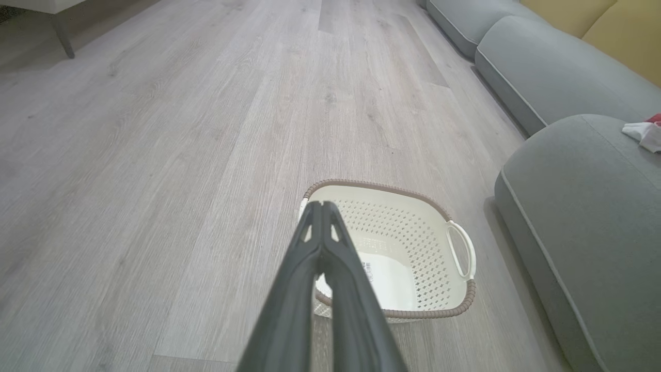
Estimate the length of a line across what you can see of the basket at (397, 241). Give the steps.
Physical span ≈ 27.8 cm
Edge pixels: (349, 181), (457, 314)
Span in pixels = √((457 - 349)² + (314 - 181)²) = 171 px
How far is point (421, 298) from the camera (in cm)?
50.1
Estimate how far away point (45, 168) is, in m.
0.534
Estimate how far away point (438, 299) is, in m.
0.457
